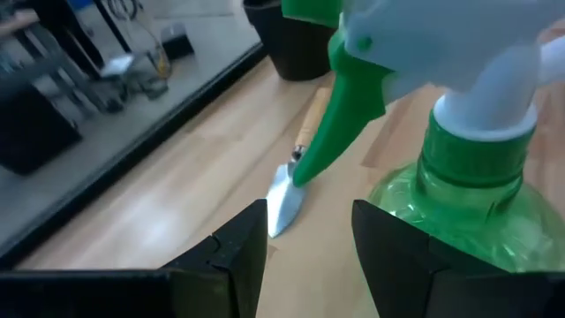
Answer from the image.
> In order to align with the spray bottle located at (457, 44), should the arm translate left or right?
Right, that's it.
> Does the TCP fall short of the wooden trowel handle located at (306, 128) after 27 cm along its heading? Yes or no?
no
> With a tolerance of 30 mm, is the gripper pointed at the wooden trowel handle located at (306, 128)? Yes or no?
yes
